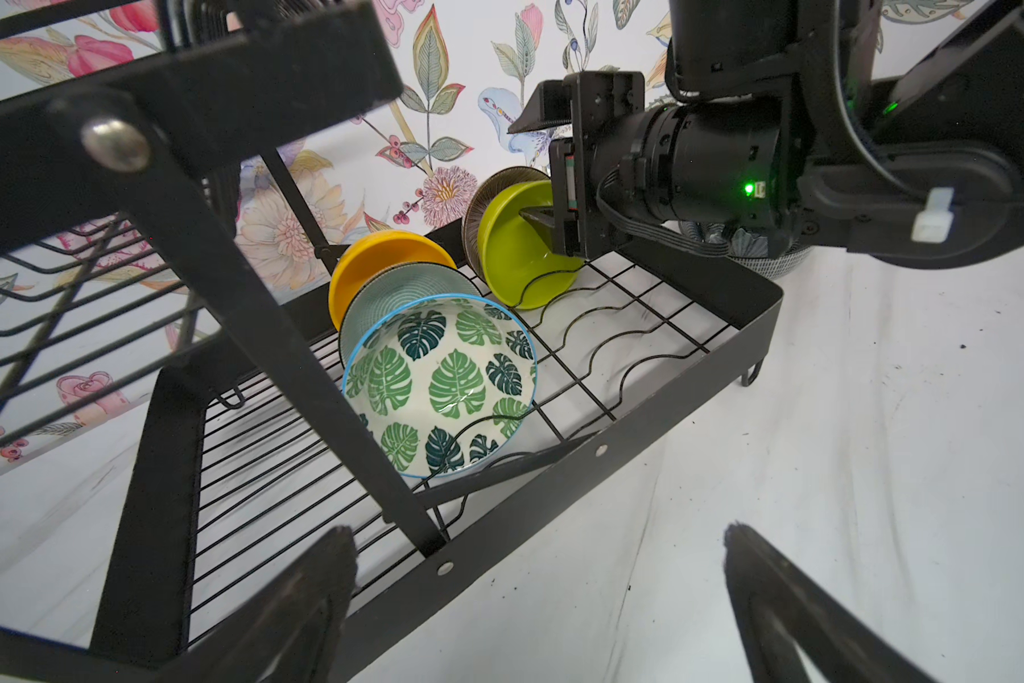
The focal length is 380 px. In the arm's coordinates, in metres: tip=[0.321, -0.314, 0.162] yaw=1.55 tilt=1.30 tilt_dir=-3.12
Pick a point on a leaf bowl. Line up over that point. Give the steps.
Leaf bowl: pixel (442, 385)
Spot straight below the gripper: (590, 670)
Error right in the picture: about -0.091 m
Error up in the picture: about 0.155 m
Picture right, in the arm's axes = (cos(yaw), sin(yaw)) = (cos(1.55), sin(1.55)) = (0.021, 1.000)
Picture up, in the arm's axes = (-sin(yaw), cos(yaw)) = (-1.000, 0.021)
Move = error right * picture right + error up * picture up = -0.091 * (0.021, 1.000) + 0.155 * (-1.000, 0.021) = (-0.157, -0.088) m
New position = tip + move = (0.321, -0.314) + (-0.157, -0.088) = (0.164, -0.402) m
Distance to move = sqrt((-0.157)^2 + (-0.088)^2) = 0.180 m
Lined up already (within 0.02 m)? 0.180 >= 0.02, so no
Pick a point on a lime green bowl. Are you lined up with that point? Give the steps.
Lime green bowl: pixel (513, 248)
Spot straight below the gripper: (590, 670)
Error right in the picture: about -0.036 m
Error up in the picture: about 0.288 m
Picture right, in the arm's axes = (cos(yaw), sin(yaw)) = (cos(1.55), sin(1.55)) = (0.021, 1.000)
Picture up, in the arm's axes = (-sin(yaw), cos(yaw)) = (-1.000, 0.021)
Move = error right * picture right + error up * picture up = -0.036 * (0.021, 1.000) + 0.288 * (-1.000, 0.021) = (-0.289, -0.030) m
New position = tip + move = (0.321, -0.314) + (-0.289, -0.030) = (0.032, -0.344) m
Distance to move = sqrt((-0.289)^2 + (-0.030)^2) = 0.291 m
Lined up (within 0.02 m)? 0.291 >= 0.02, so no
